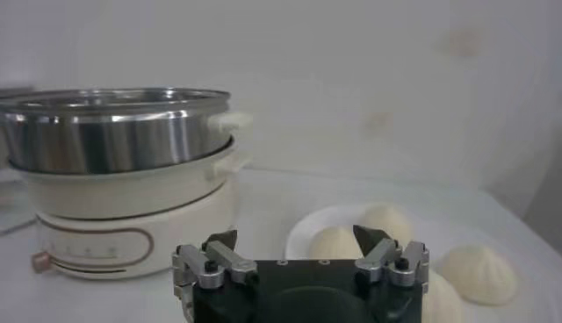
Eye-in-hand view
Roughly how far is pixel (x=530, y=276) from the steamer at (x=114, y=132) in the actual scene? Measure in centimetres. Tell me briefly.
56 centimeters
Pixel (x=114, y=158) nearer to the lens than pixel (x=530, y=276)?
yes
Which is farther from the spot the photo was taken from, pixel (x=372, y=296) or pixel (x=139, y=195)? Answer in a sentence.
The farther one is pixel (x=139, y=195).
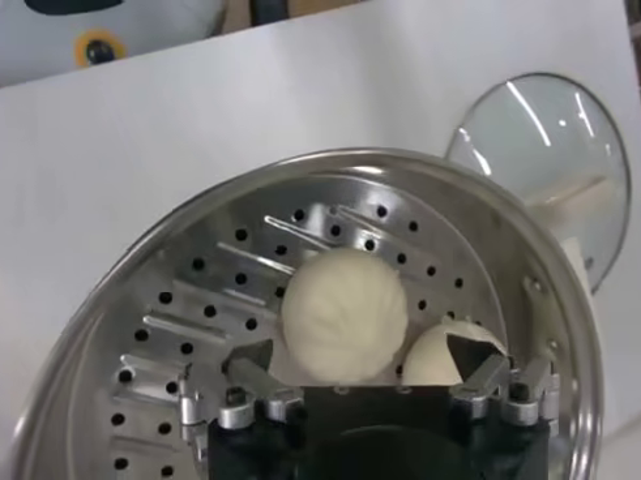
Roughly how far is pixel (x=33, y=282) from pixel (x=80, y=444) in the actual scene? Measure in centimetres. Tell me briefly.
18 centimeters
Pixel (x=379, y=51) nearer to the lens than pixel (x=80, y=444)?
no
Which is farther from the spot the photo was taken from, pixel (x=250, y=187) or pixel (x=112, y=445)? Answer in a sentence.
The farther one is pixel (x=112, y=445).
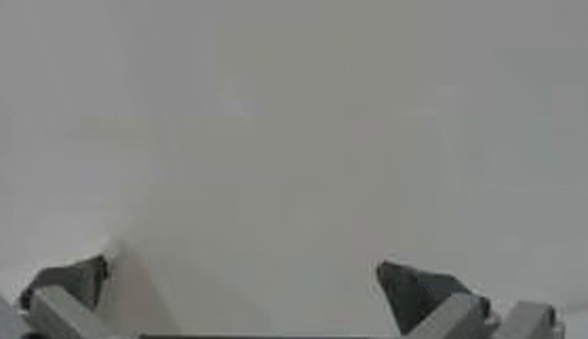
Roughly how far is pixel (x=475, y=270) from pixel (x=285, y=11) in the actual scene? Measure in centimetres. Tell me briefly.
31 centimeters
